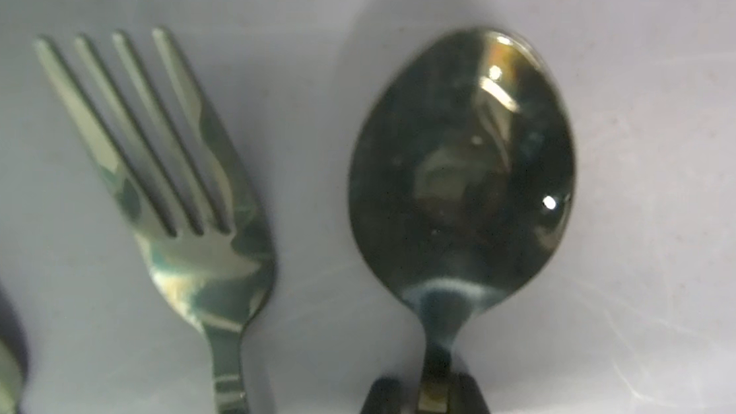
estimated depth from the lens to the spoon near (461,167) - 74mm
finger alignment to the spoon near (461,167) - right 6mm and up 51mm
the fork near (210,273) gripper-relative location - left 40mm, up 30mm and forward 1mm
